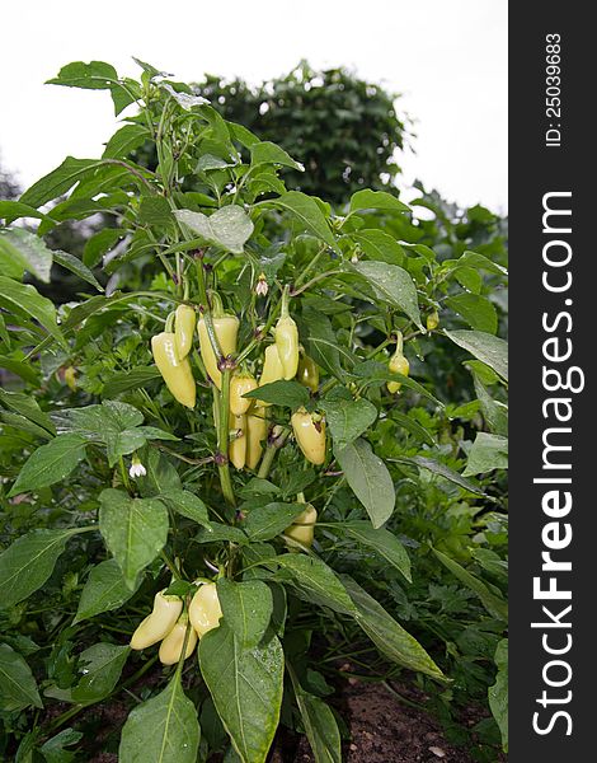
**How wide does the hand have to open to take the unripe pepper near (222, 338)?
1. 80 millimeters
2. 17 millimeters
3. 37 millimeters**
3. 37 millimeters

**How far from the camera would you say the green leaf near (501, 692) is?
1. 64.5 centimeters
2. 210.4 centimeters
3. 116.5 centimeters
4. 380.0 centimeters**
3. 116.5 centimeters

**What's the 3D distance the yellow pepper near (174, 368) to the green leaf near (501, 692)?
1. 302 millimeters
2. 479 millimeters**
2. 479 millimeters

